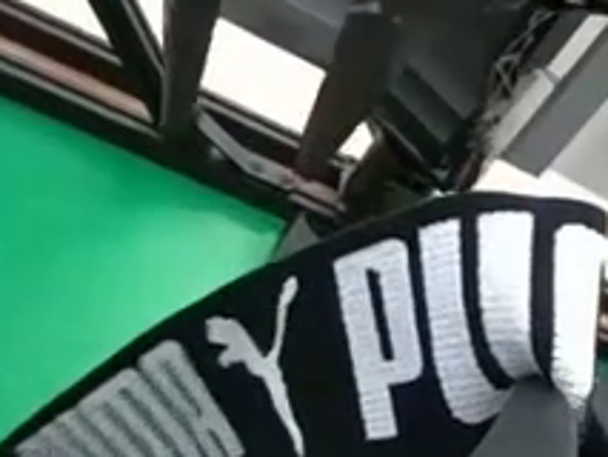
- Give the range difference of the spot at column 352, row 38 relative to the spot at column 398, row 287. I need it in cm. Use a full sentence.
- The range offset of the spot at column 352, row 38 beyond the spot at column 398, row 287 is 16.3 centimeters.
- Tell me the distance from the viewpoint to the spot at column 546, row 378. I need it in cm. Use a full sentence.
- The scene depth at the spot at column 546, row 378 is 9.8 centimeters.
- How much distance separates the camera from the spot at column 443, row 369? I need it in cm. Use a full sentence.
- The range from the camera to the spot at column 443, row 369 is 11.4 centimeters.
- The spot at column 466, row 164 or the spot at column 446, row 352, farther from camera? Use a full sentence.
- Of the spot at column 466, row 164 and the spot at column 446, row 352, the camera is farther from the spot at column 466, row 164.
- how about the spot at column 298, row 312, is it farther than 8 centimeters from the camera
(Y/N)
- Y
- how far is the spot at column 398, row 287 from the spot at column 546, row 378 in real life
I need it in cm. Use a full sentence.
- As the crow flies, the spot at column 546, row 378 to the spot at column 398, row 287 is 2.4 centimeters.
